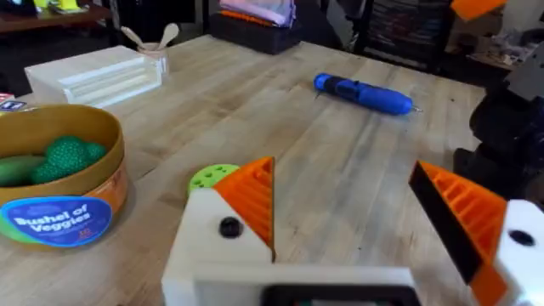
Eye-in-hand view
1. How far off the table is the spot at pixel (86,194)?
Its height is 7.8 centimeters.
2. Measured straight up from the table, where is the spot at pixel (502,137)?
It's 11.4 centimeters up.
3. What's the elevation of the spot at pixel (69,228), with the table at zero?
It's 4.1 centimeters up.
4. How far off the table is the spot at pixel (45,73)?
It's 4.9 centimeters up.
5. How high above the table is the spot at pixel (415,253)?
Its height is 0.0 centimeters.
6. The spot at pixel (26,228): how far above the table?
Its height is 5.2 centimeters.
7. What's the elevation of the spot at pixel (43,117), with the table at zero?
It's 8.8 centimeters up.
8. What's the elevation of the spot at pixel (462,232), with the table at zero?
Its height is 21.3 centimeters.
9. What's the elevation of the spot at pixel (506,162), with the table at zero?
Its height is 7.6 centimeters.
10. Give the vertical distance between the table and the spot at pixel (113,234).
Its height is 0.0 centimeters.
